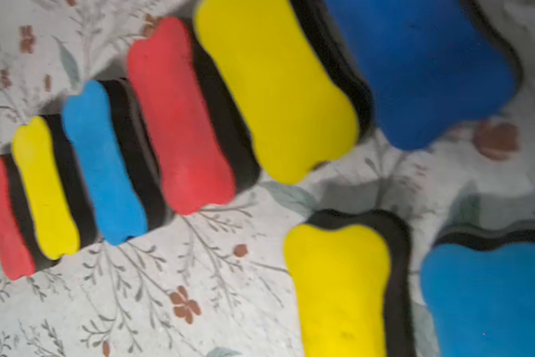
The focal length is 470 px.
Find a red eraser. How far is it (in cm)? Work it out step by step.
Location: (192, 165)
Edges: (152, 34), (205, 205)
Apparent size = sqrt((205 - 152)^2 + (205 - 34)^2) = 179 px
Physical size ≈ 6.6 cm
Distance = focal length * physical size / apparent size = 470 * 6.6 / 179 = 17.3 cm
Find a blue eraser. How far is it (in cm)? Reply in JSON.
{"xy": [436, 64], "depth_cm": 12.4}
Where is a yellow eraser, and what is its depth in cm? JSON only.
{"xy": [298, 113], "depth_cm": 15.3}
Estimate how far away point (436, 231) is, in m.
0.151
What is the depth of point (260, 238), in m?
0.194
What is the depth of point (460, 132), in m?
0.142
